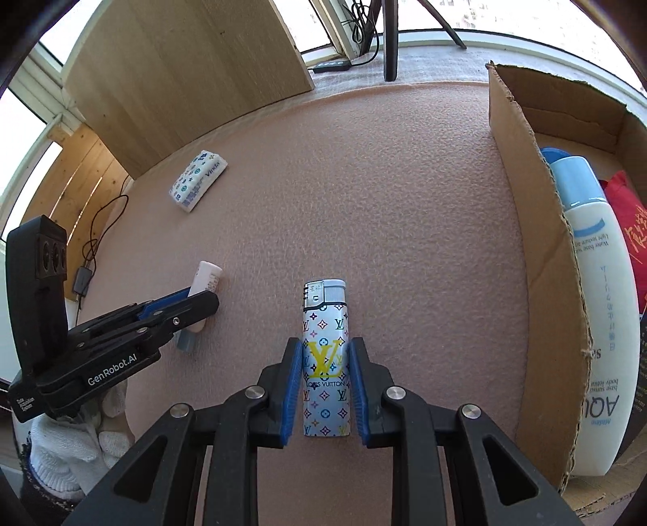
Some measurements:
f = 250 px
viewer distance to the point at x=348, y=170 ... 7.3 in.
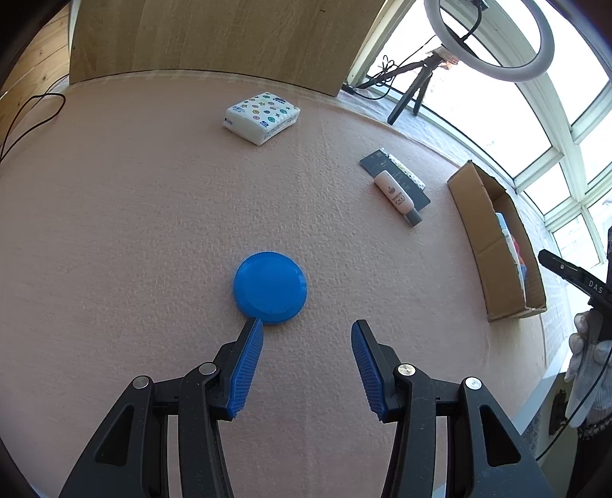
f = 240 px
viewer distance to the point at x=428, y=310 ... 8.3 in.
